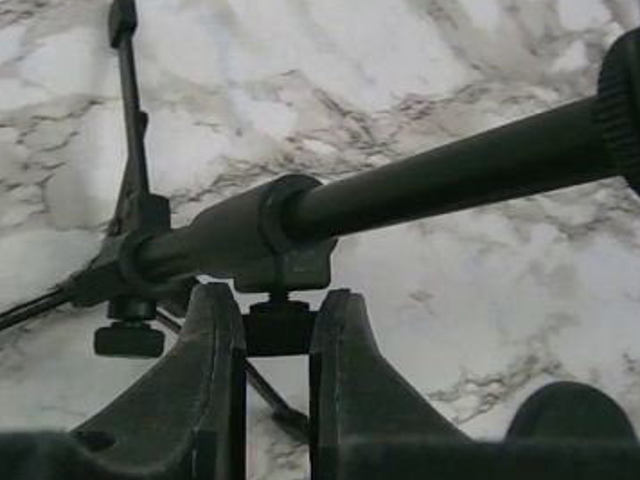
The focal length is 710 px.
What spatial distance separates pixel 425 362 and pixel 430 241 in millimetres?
62

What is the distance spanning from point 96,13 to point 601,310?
0.335 m

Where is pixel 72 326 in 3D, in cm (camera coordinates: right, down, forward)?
(-9.3, 3.2, 26.6)

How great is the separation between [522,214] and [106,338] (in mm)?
268

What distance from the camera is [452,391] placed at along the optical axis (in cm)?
36.3

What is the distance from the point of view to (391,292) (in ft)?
1.149

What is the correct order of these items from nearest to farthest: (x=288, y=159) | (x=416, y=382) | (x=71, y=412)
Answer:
(x=71, y=412) → (x=288, y=159) → (x=416, y=382)

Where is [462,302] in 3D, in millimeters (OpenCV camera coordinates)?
(76, 33, 375)

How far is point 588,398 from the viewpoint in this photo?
1.321 ft

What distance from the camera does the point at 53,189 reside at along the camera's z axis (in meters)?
0.268

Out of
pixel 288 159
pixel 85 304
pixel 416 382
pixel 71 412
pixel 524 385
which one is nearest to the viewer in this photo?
pixel 85 304

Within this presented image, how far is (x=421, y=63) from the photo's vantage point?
0.382 meters

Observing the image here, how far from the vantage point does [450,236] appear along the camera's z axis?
37.7 cm

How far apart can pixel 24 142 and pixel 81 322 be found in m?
0.071

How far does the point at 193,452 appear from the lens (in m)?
0.070

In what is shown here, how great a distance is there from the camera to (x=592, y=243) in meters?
0.441

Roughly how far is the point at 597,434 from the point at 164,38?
31.2 centimetres

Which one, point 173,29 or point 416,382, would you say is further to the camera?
point 416,382

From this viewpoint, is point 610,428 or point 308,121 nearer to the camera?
point 308,121

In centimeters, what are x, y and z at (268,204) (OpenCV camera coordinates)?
(-1.0, -0.7, 14.3)

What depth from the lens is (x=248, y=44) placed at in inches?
12.75

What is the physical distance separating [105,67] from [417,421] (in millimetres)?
245

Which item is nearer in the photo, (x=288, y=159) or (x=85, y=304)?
(x=85, y=304)
